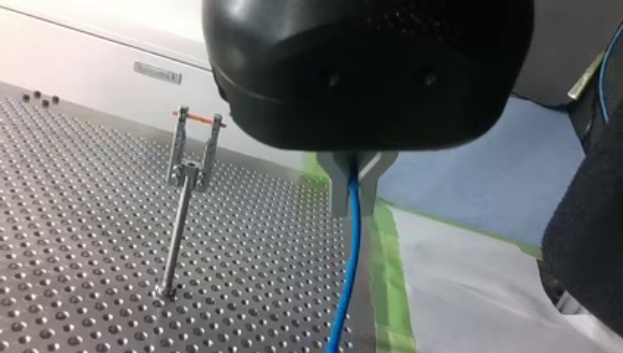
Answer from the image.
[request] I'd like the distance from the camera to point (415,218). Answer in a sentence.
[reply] It's 29.5 inches away.
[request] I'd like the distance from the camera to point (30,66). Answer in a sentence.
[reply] It's 45.2 inches away.
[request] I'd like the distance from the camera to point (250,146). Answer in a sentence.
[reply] It's 47.9 inches away.
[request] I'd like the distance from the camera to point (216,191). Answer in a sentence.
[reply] It's 23.8 inches away.
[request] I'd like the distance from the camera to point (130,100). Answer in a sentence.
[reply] It's 46.5 inches away.
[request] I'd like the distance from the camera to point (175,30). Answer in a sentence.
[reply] It's 52.4 inches away.
